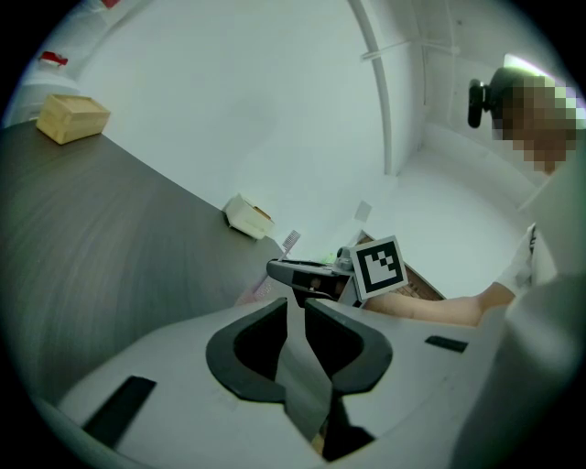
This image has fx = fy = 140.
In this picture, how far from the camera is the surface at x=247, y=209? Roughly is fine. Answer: 544 mm.
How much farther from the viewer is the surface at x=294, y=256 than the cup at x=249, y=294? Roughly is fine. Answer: 833 mm.
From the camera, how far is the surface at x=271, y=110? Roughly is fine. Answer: 462 mm.
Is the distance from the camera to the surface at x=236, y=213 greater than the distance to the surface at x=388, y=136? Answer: Nope.
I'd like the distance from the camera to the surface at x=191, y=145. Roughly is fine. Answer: 387 mm.
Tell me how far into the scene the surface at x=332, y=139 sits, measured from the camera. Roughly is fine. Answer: 722 mm.
